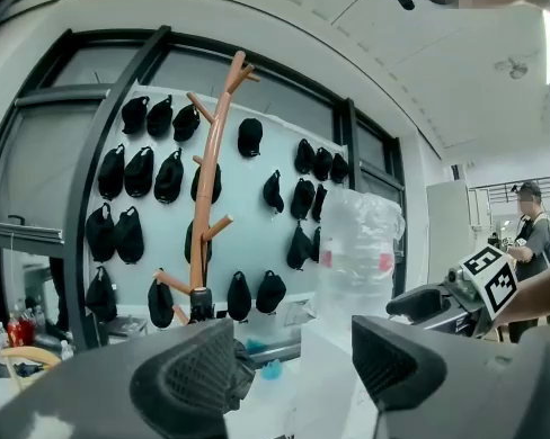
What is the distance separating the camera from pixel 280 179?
1088 millimetres

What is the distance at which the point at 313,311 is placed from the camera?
0.588 metres

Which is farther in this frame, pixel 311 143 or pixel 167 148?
pixel 311 143

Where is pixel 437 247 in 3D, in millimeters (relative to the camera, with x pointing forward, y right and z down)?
(1264, 1647, 249)

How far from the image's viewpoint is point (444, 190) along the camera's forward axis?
4.193 ft

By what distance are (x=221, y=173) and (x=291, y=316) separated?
40.95 inches

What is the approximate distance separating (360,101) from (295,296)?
1.904 m

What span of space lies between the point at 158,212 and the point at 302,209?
2.673ft

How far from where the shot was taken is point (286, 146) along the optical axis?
3.736 feet

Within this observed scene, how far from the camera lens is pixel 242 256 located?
93.5 centimetres

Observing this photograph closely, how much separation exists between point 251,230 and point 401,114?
2048 millimetres

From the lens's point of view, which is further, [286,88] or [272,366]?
[286,88]

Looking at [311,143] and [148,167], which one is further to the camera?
[311,143]

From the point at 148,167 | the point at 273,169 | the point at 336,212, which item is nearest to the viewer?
the point at 336,212

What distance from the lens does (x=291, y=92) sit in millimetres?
1296

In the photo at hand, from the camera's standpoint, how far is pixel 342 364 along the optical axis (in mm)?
372

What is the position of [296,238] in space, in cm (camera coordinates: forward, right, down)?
(102.7, 13.3, 11.3)

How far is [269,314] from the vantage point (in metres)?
1.009

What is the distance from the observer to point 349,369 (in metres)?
0.343

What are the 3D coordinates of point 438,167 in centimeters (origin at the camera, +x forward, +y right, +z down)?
(197.4, 257.8, -92.3)

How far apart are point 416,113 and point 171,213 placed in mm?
2712

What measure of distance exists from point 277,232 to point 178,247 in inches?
21.93

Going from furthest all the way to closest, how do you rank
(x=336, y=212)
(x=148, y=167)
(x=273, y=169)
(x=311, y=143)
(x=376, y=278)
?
(x=311, y=143) > (x=273, y=169) > (x=148, y=167) > (x=336, y=212) > (x=376, y=278)
